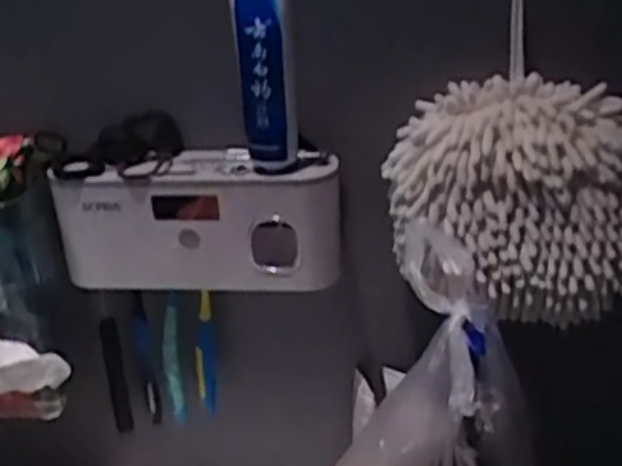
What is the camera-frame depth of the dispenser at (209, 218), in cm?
64.6
